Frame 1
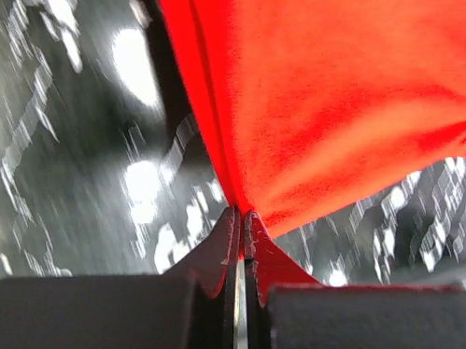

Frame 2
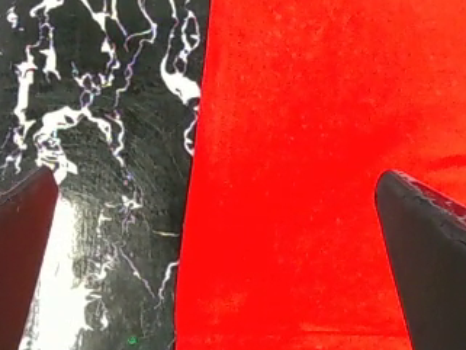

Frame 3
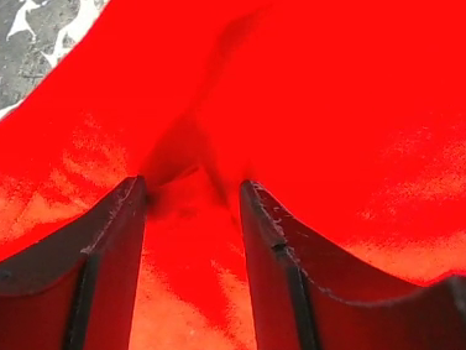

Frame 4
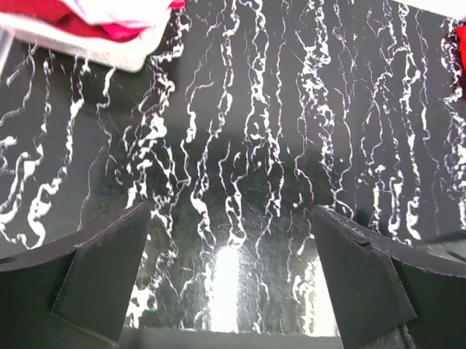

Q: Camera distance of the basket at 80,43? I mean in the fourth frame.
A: Estimated at 38.4 cm.
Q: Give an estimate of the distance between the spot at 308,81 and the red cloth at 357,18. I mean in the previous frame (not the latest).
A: About 2.2 cm apart.
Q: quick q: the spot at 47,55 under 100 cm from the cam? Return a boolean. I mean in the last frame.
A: true
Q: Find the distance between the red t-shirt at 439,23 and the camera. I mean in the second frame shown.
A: I'd say 38.6 cm.
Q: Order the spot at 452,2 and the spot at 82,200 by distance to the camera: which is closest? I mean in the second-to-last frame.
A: It's the spot at 452,2.
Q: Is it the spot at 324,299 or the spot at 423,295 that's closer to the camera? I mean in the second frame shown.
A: The spot at 423,295, it seems.
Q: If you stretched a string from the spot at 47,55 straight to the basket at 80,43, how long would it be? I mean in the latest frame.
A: I'd say 9.7 cm.
